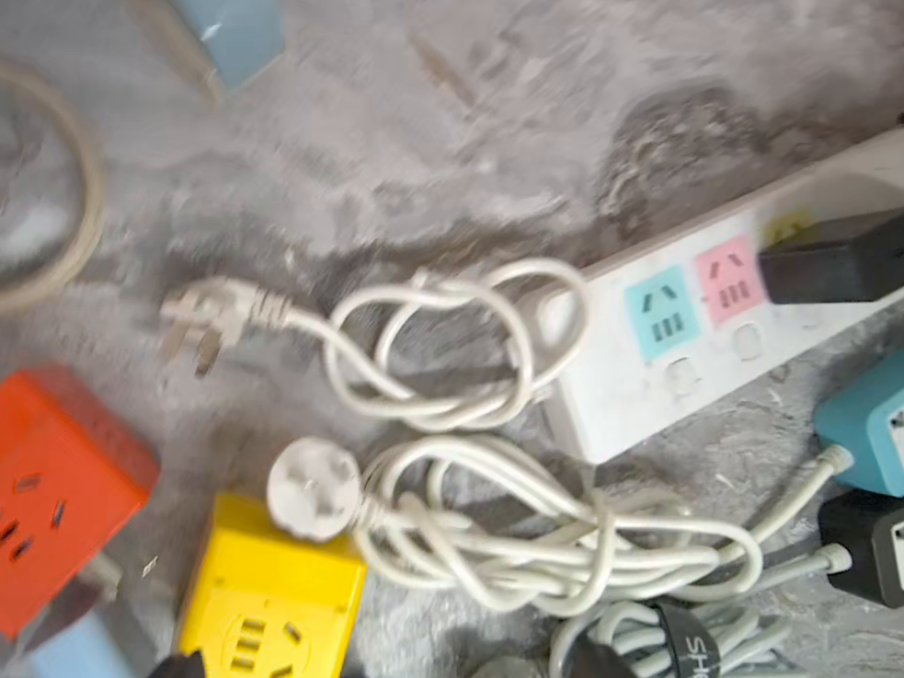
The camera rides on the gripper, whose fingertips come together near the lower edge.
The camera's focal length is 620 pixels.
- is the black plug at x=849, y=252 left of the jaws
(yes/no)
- no
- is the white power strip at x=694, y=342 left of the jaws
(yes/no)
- no
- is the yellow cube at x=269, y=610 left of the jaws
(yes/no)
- yes
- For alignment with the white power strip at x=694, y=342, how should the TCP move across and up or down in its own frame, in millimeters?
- You'd move 148 mm to the right and 54 mm down.
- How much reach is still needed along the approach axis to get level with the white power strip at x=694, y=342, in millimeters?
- 200 mm ahead.
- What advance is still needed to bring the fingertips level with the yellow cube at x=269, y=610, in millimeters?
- Estimated 91 mm.
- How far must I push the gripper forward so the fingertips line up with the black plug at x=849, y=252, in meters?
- Roughly 0.185 m.
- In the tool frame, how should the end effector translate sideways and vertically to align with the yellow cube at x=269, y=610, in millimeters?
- The alignment correction needed for the yellow cube at x=269, y=610 in the tool frame is 41 mm to the left and 96 mm down.
